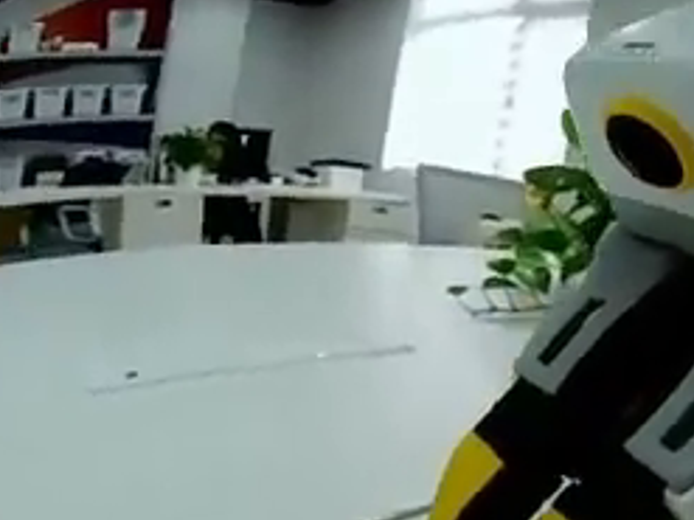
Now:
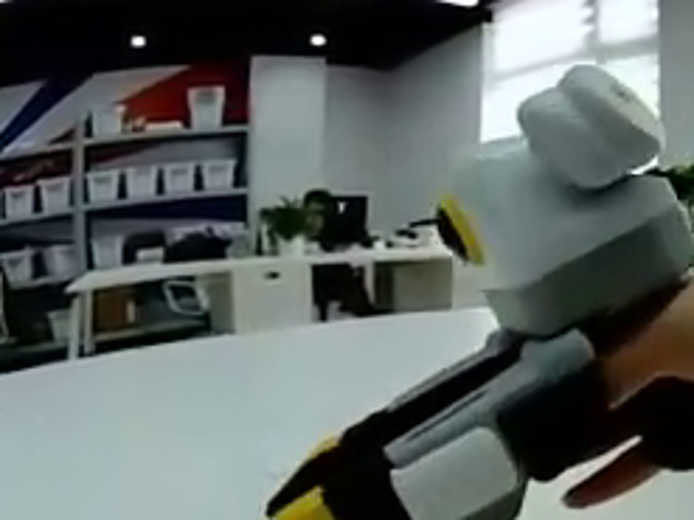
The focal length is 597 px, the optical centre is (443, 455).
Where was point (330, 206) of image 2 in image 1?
[232, 138]
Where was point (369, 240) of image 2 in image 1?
[268, 175]
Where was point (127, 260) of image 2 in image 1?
[26, 182]
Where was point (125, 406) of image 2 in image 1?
out of view
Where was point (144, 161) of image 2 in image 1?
[55, 81]
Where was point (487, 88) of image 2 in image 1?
[411, 33]
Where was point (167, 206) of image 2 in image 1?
[71, 129]
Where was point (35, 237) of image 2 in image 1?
out of view
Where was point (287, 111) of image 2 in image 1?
[206, 39]
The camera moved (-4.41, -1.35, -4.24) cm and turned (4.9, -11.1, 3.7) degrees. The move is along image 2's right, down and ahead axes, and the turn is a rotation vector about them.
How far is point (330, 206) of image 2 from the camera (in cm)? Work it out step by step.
Same point in image 1: (232, 138)
Lens distortion: too large to triangulate
Estimated depth ≈ 354.6 cm
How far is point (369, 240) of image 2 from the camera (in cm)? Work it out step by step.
Same point in image 1: (268, 175)
Lens distortion: too large to triangulate
Estimated depth ≈ 373.7 cm
